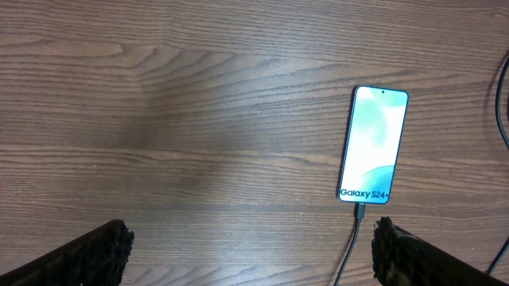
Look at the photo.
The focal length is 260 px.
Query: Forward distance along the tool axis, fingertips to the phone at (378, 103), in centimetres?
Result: About 25.5 cm.
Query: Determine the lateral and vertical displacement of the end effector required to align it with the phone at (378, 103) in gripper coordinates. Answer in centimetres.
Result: Right: 16.2 cm, down: 2.9 cm.
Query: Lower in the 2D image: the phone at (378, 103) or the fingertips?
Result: The fingertips.
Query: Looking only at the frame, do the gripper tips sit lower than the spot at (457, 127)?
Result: Yes.
